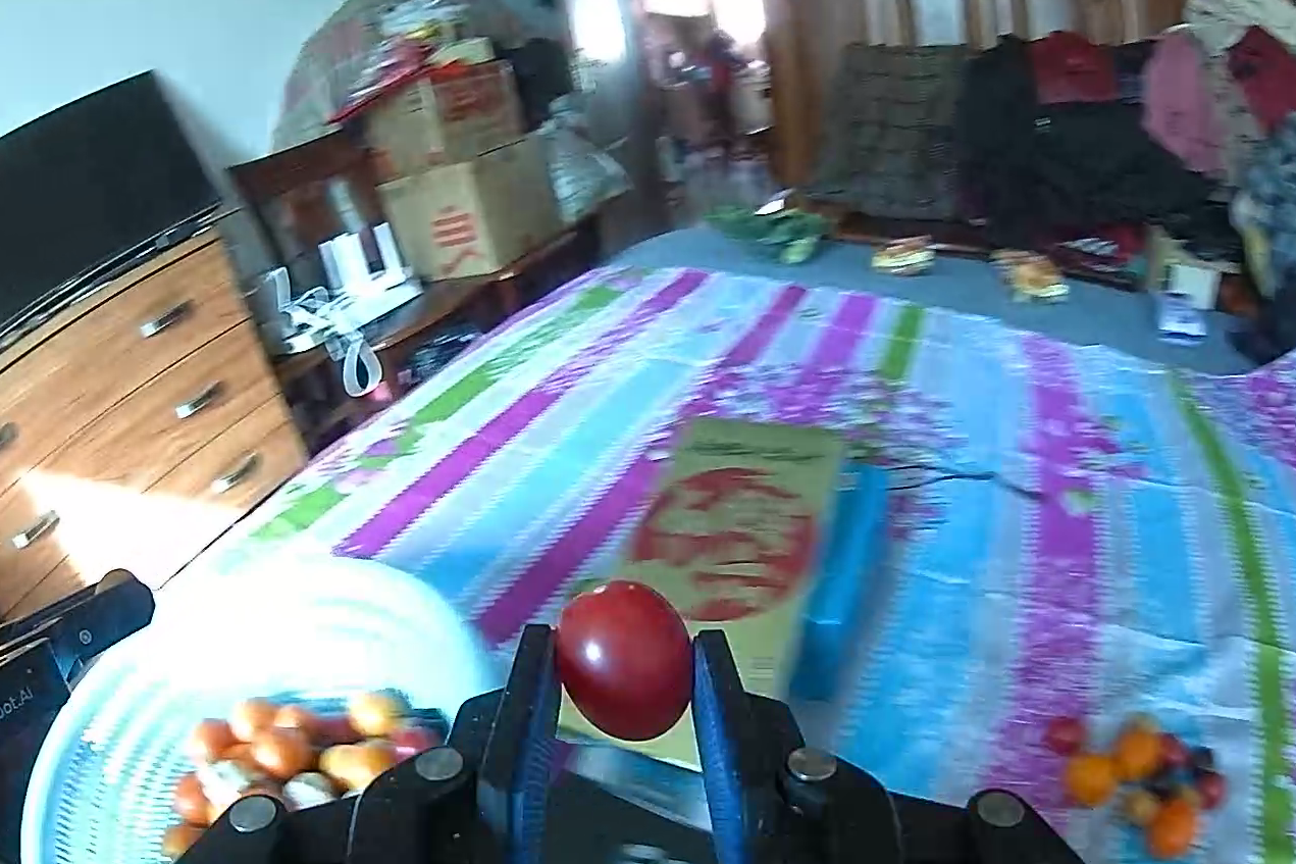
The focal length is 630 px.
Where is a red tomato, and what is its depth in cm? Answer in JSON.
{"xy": [622, 673], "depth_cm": 10.8}
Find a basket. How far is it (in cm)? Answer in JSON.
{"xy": [117, 727], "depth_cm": 32.3}
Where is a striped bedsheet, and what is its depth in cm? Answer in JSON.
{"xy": [1086, 574], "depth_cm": 43.7}
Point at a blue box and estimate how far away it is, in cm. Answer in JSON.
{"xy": [846, 595], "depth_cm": 36.5}
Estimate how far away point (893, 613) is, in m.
0.448
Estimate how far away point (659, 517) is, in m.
0.398
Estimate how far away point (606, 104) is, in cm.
208.6
